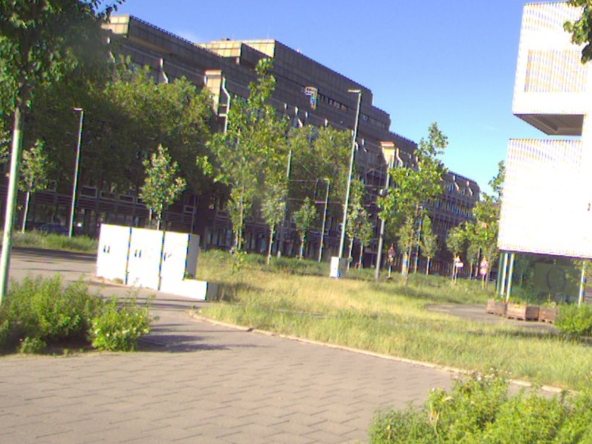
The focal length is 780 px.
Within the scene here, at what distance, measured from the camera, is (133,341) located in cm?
906

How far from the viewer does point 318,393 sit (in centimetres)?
752

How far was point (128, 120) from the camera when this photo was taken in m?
79.0

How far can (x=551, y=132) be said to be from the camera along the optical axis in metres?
37.7

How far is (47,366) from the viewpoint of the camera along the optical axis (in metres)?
7.78

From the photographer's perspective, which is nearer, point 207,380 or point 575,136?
point 207,380

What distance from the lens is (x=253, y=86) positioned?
27200 mm

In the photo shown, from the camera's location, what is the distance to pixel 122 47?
391 inches

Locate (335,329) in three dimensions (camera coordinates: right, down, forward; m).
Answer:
(0.63, 1.59, 11.95)

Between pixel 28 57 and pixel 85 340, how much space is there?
312 centimetres

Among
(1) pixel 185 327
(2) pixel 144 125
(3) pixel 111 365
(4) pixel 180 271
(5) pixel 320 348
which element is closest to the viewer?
(3) pixel 111 365

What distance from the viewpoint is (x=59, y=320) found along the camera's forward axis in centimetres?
896

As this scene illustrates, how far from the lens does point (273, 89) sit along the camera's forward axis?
27.1m

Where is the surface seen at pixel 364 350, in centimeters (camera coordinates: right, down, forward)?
(99, 174, 1098)

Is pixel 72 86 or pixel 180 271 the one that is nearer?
pixel 72 86

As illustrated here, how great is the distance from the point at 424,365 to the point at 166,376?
12.3 feet

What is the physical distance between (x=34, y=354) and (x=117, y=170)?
216 ft

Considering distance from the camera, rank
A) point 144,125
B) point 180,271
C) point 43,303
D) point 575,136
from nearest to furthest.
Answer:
point 43,303, point 180,271, point 575,136, point 144,125

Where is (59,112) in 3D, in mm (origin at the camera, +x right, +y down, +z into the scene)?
(-19163, -8609, 70292)

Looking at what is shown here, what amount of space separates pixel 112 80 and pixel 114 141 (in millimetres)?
63927

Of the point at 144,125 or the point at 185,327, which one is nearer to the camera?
the point at 185,327

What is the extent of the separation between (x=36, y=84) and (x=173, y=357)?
3455mm

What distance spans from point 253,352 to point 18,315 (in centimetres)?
258
